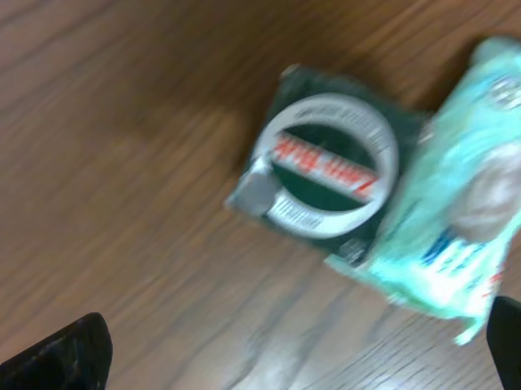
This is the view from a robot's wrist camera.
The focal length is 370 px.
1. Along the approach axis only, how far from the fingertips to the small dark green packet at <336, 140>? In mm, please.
Around 72mm
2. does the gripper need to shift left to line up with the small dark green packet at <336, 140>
No
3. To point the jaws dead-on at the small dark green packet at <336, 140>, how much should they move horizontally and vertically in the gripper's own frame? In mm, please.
Right 18mm, up 33mm
